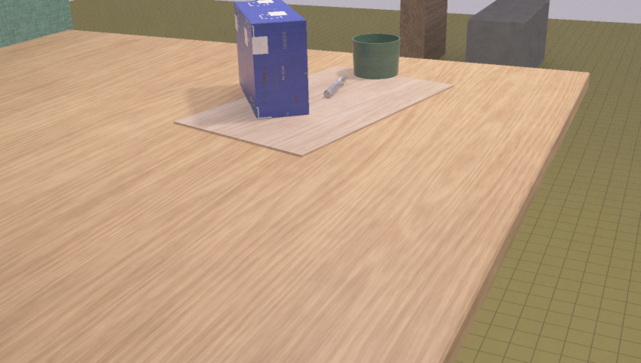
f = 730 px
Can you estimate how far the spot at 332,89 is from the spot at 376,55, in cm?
11.9 centimeters
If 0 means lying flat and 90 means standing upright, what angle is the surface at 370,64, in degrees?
87°
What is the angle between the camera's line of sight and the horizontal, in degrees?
23°
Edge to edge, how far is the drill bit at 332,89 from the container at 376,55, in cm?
3.1 centimeters
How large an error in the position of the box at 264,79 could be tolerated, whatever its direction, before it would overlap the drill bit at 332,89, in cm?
3.8 centimeters
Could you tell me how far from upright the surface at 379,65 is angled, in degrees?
3°
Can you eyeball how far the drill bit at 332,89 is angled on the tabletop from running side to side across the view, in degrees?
72°
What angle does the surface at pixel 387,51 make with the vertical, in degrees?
3°
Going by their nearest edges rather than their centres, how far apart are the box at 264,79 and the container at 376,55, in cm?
11.5 centimeters
